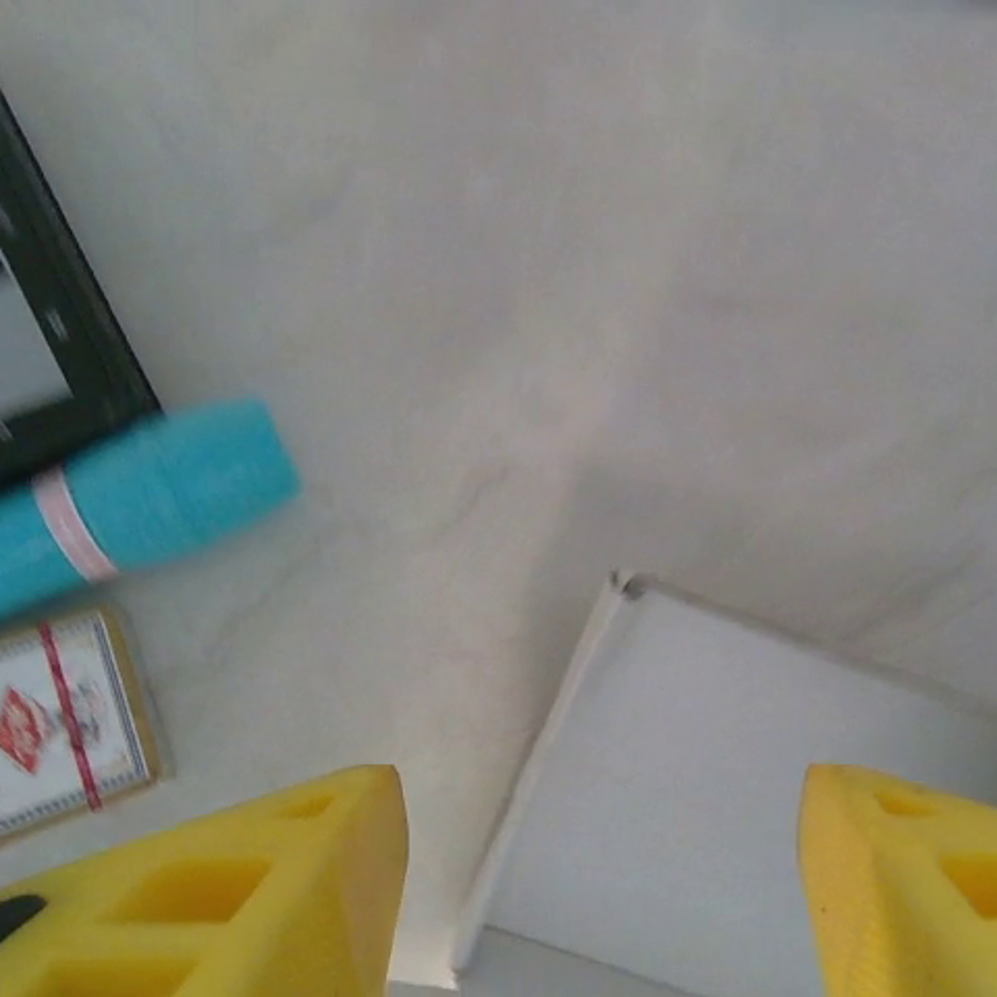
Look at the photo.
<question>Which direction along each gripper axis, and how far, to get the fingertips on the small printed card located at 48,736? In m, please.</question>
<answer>0.163 m left / 0.096 m down / 0.117 m forward</answer>
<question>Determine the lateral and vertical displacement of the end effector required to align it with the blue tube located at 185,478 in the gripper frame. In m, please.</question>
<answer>0.124 m left / 0.029 m down</answer>
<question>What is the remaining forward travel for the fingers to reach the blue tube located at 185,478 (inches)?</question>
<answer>6.1 in</answer>
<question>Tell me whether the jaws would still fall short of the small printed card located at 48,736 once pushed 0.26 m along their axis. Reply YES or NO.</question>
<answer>NO</answer>
